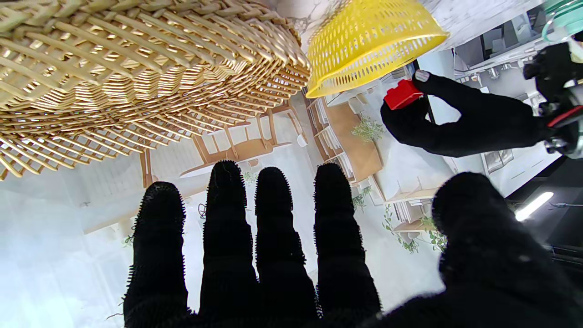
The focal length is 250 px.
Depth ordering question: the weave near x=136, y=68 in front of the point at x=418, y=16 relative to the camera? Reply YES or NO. YES
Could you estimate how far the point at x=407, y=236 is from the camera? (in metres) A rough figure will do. approx. 1.09 metres
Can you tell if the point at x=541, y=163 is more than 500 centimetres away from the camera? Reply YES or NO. NO
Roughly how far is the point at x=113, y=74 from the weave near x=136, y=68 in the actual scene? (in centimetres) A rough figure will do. approx. 1 centimetre
